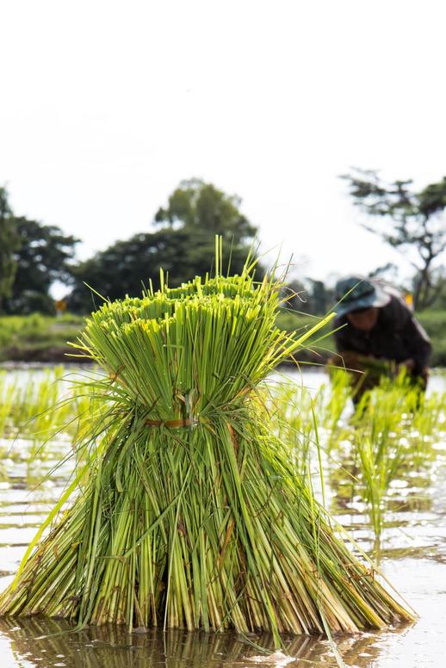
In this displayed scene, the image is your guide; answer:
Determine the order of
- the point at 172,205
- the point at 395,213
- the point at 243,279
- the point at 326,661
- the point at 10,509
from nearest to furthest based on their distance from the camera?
1. the point at 326,661
2. the point at 243,279
3. the point at 10,509
4. the point at 395,213
5. the point at 172,205

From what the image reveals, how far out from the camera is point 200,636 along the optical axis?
202cm

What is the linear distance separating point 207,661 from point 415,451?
372 centimetres

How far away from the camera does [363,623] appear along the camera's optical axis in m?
2.14

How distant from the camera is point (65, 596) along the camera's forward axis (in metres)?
2.14

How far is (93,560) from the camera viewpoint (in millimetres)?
2023

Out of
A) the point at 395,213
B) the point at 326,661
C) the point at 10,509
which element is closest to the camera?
the point at 326,661

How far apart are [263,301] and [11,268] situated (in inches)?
1562

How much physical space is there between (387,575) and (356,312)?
4.59 metres

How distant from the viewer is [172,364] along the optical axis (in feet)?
6.92

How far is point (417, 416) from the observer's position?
627 centimetres

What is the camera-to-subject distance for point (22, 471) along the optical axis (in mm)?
4727

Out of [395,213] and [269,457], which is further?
[395,213]

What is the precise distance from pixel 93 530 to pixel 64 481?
95.7 inches

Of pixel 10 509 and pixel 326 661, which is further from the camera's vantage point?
pixel 10 509

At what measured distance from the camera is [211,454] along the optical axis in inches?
83.0

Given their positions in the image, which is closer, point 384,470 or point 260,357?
point 260,357

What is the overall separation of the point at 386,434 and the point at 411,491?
10.7 inches

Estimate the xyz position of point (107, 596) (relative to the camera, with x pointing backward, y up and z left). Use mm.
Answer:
(-2067, -552, 243)

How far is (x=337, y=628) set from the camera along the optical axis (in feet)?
6.85

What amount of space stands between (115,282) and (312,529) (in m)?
44.8

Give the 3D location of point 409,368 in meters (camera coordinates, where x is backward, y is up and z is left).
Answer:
(-7.96, -0.28, -1.50)

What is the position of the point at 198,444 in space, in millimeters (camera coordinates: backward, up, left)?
(-2147, -240, 53)
